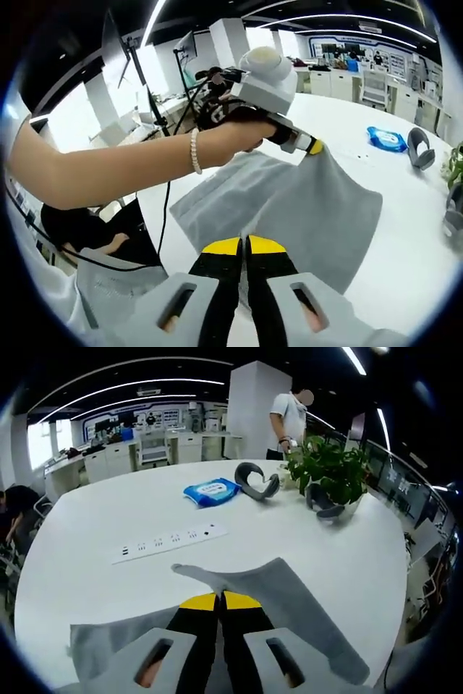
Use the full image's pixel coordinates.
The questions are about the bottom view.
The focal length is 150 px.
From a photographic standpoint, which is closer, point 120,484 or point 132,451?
point 120,484

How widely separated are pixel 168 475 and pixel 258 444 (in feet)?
7.883

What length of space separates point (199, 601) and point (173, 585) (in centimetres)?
18.7

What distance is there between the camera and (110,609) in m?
0.179

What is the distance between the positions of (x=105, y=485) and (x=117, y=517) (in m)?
0.354

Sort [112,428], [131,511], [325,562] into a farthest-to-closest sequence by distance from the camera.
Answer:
[112,428] > [131,511] > [325,562]

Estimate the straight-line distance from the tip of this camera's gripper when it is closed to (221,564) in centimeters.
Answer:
17.6

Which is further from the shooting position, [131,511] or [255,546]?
[131,511]

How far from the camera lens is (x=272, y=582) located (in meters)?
0.268

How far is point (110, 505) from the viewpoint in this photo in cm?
42.9

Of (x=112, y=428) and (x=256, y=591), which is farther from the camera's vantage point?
(x=112, y=428)

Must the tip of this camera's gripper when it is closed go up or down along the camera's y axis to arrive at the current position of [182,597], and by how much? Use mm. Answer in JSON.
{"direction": "down", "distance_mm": 76}

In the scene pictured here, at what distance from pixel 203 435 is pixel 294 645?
2.723 meters

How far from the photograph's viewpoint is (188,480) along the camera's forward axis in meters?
0.610

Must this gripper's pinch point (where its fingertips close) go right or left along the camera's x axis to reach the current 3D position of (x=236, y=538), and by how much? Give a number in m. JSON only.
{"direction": "right", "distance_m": 0.029}

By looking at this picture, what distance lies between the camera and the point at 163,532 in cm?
35.5

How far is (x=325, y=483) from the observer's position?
1.510ft

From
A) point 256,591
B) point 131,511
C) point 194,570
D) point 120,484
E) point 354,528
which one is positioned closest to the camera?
point 256,591

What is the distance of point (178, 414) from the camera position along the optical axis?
446.8 cm

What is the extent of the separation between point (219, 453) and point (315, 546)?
370.7 cm

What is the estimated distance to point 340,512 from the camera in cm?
41.5

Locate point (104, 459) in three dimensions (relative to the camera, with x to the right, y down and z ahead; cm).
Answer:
(-187.1, -98.0, 165.9)

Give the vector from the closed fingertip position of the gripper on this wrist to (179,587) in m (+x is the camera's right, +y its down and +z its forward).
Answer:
(-0.079, 0.064, 0.123)

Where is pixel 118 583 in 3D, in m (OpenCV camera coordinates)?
(-0.207, 0.117, 0.225)

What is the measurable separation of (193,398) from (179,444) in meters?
4.036

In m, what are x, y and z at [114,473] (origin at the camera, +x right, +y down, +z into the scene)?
(-1.750, -0.783, 1.857)

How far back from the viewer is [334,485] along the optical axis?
44.5 centimetres
